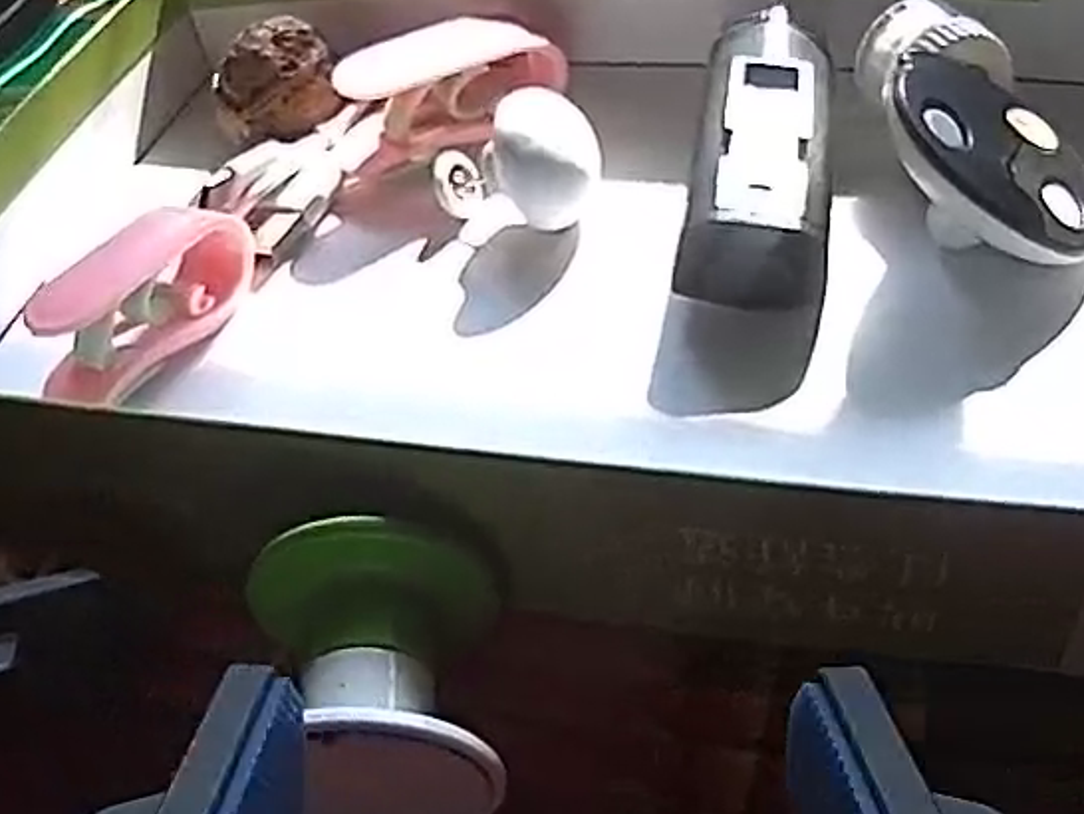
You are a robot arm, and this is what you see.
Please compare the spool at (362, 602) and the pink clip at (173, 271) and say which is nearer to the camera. The spool
